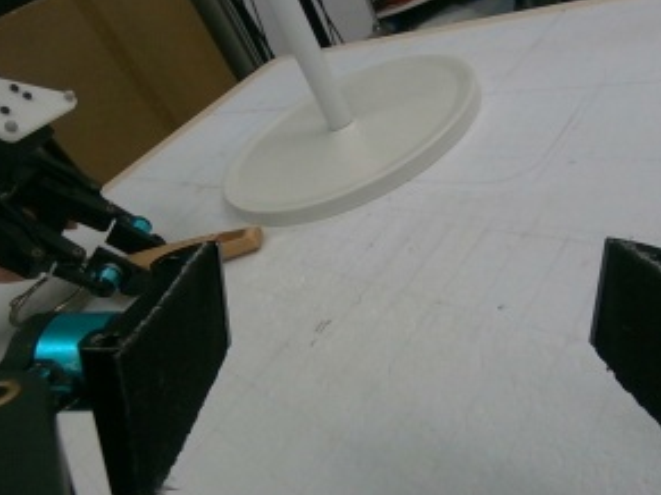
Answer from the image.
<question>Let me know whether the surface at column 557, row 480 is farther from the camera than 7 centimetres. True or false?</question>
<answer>true</answer>
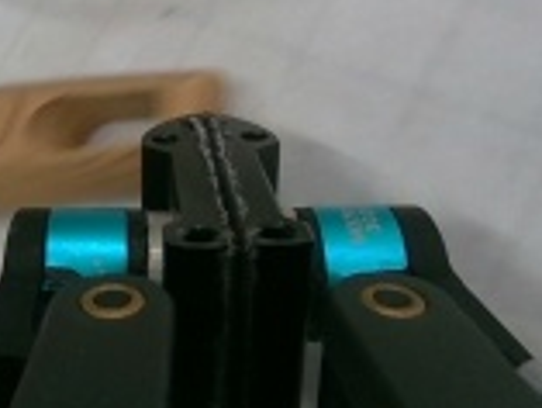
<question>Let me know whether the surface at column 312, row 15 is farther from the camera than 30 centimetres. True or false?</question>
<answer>false</answer>
